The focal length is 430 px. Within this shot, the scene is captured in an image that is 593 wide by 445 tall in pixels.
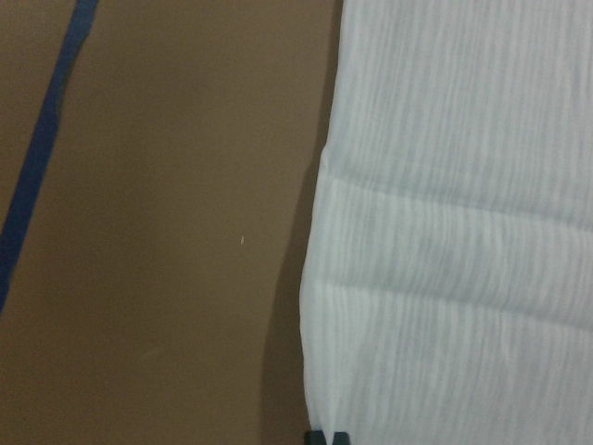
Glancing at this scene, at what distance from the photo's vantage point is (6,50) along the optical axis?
0.184 m

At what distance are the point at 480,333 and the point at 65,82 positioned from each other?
0.202m

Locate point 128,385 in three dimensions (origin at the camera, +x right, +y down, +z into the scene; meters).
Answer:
(-0.065, 0.062, 0.167)

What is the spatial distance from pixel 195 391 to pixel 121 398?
0.093 feet

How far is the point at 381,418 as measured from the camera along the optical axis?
16.8 cm

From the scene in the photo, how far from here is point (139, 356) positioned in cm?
16.9

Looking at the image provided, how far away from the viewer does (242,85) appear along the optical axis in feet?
0.611

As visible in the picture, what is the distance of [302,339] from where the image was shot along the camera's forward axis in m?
0.169

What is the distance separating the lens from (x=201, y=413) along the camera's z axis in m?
0.167

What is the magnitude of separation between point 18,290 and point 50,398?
4.4 centimetres

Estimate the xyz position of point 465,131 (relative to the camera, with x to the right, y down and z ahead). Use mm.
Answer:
(73, -41, 187)

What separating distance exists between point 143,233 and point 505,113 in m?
0.163

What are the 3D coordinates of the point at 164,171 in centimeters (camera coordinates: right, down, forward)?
(-5.5, -2.2, 18.0)

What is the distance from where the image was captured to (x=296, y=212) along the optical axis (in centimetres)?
17.9

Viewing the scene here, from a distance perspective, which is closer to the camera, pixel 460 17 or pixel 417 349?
pixel 417 349

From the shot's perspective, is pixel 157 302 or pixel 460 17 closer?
pixel 157 302

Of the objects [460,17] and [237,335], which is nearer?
[237,335]

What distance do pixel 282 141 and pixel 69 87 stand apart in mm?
93

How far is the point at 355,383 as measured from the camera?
0.168 metres

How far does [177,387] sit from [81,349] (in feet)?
0.133

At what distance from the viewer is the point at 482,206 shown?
0.596 feet
